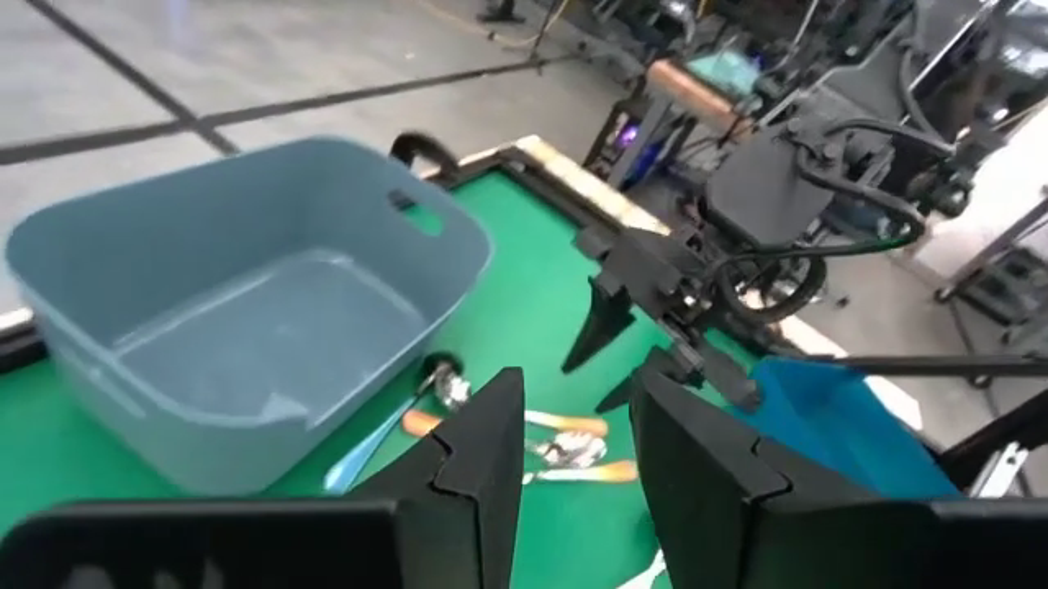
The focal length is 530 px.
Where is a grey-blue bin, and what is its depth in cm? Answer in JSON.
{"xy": [238, 287], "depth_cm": 42.8}
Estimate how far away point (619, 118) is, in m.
2.560
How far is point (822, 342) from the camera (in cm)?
81.0
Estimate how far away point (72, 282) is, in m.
0.302
